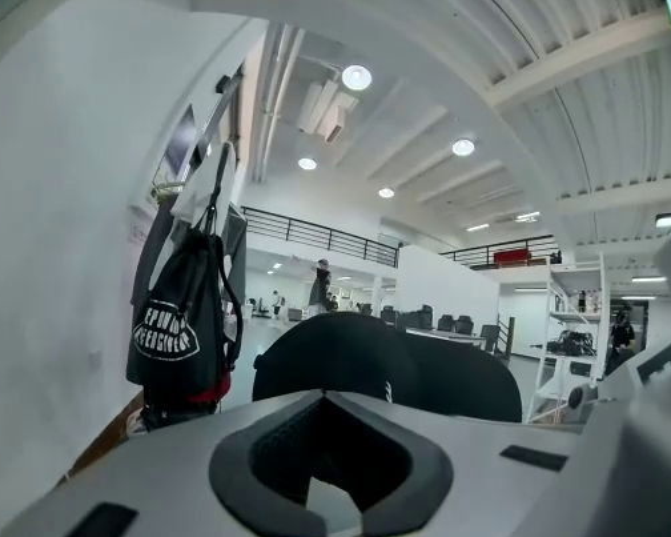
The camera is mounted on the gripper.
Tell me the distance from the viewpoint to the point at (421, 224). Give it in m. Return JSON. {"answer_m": 8.26}
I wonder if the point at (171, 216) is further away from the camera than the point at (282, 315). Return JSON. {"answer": false}
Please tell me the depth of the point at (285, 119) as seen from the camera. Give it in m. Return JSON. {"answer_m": 4.34}
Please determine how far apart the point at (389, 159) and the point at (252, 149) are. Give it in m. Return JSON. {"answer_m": 4.20}
